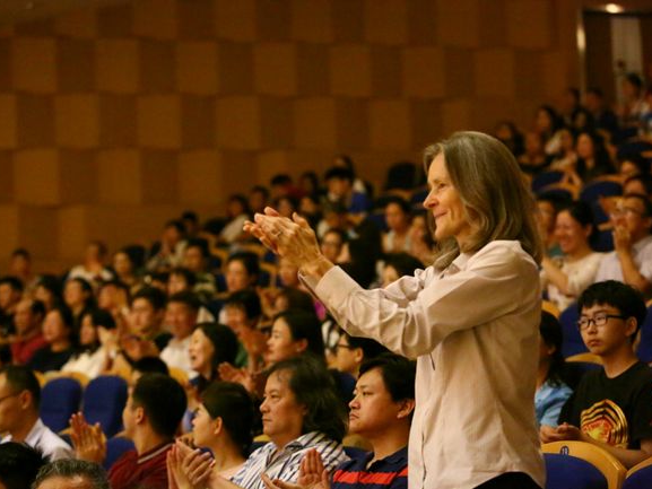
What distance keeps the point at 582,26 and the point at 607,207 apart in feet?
30.3

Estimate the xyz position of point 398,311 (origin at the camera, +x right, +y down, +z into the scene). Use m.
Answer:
(0.10, 0.09, 3.23)

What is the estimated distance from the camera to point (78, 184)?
17317mm

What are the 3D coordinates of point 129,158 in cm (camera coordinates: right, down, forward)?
(-151, -66, 1758)

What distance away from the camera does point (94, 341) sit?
1075 cm

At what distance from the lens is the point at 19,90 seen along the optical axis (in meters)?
17.1

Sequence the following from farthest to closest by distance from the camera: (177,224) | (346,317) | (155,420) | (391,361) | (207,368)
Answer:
(177,224)
(207,368)
(155,420)
(391,361)
(346,317)

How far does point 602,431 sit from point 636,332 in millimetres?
521

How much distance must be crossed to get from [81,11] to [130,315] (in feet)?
23.3

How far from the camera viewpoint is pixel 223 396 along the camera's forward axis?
237 inches

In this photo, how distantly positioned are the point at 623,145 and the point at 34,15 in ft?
16.0

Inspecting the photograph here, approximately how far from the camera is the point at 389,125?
18786 millimetres

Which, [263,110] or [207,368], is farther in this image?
[263,110]

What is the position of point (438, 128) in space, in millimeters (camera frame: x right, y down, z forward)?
(937, -965, 18989)

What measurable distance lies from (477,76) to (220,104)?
2.36 meters

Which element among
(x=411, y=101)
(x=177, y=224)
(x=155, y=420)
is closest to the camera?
(x=155, y=420)

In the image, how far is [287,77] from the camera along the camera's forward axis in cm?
1844

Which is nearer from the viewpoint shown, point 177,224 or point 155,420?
point 155,420

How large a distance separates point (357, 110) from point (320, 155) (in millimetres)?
532

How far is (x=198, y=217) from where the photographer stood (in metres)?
17.8

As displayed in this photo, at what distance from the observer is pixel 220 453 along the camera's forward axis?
5977 mm

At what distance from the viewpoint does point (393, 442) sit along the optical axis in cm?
484

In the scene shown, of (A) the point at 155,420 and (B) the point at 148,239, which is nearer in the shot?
(A) the point at 155,420
